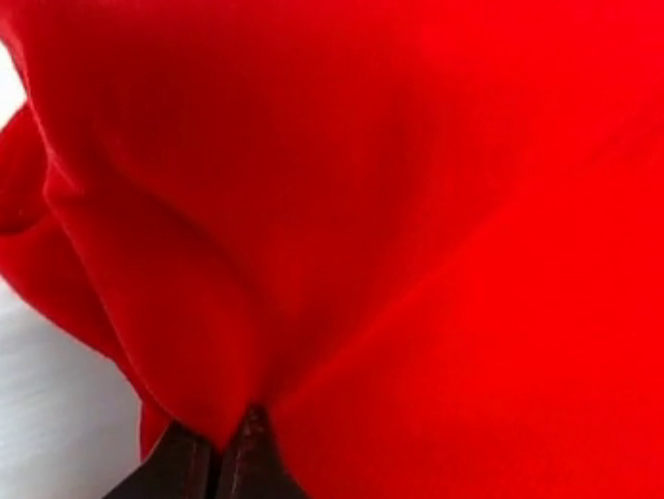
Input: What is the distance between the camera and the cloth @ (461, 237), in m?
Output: Depth: 0.153 m.
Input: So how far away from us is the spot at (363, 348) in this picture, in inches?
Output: It's roughly 5.7 in from the lens.
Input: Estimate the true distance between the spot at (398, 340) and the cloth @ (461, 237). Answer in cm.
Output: Estimated: 2.4 cm.
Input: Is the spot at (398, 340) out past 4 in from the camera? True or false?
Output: true
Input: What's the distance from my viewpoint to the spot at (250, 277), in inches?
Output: It's about 5.2 in away.
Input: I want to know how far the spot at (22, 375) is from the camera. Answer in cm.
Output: The spot at (22, 375) sits about 13.9 cm away.
